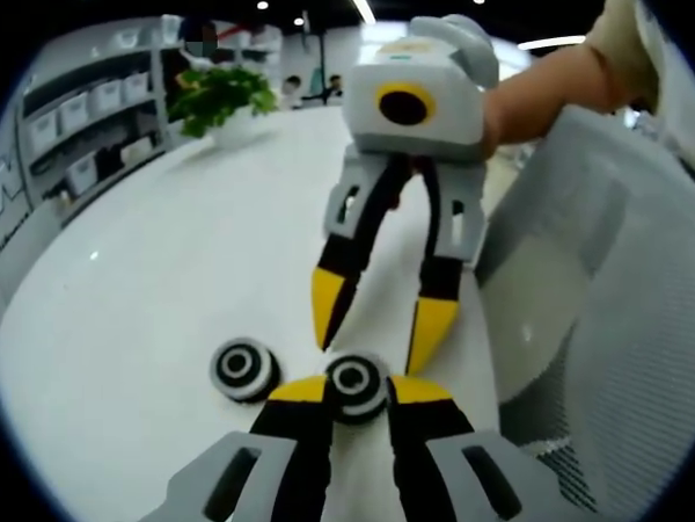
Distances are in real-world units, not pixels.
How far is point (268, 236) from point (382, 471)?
245 mm

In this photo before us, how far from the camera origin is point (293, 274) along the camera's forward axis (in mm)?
217

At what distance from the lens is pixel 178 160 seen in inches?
27.11

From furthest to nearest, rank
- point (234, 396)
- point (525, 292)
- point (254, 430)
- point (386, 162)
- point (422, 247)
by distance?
point (422, 247) → point (525, 292) → point (386, 162) → point (234, 396) → point (254, 430)

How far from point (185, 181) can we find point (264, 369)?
53.6 centimetres

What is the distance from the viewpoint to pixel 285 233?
0.876 feet

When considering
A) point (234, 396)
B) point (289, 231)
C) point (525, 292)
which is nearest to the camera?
point (234, 396)

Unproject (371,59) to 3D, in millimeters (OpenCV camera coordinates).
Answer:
(10, -92, 85)

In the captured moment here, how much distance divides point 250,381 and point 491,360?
0.158 metres

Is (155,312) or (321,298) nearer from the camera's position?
(321,298)

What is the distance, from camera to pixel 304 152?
0.528m

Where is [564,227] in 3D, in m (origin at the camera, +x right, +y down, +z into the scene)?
(0.186, -0.029, 0.149)

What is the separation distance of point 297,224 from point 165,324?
18.1 cm

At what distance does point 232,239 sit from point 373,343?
7.94 inches

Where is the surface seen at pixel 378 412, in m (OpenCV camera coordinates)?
(0.017, 0.085, 0.119)

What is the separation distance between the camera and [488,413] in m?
0.113

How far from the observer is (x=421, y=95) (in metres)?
0.088

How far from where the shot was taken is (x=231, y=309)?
0.187m

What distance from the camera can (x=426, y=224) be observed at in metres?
0.271

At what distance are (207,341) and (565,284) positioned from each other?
0.287m

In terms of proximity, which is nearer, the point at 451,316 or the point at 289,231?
the point at 451,316

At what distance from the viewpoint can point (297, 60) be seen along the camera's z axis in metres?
3.539

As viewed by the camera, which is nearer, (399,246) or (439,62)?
(439,62)
